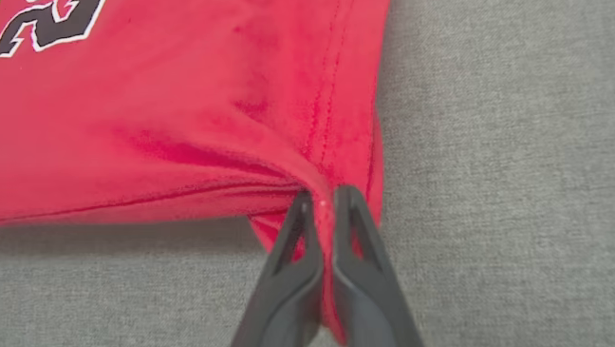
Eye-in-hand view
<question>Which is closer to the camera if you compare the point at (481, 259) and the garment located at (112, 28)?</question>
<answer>The point at (481, 259) sits closer.</answer>
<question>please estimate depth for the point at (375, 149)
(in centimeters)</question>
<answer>The camera is 14.4 cm from the point at (375, 149).</answer>
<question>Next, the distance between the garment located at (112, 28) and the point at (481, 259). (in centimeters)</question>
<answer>Roughly 17.5 cm in a straight line.</answer>
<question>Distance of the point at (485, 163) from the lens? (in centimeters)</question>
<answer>I'd say 14.0 cm.</answer>
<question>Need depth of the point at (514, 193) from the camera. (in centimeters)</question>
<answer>I'd estimate 13.4 cm.</answer>
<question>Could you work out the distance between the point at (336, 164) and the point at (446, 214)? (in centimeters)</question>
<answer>Around 3.6 cm.</answer>
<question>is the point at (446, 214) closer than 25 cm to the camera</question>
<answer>Yes</answer>
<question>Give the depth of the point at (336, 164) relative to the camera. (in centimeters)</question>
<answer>It's roughly 13.9 cm from the lens.</answer>
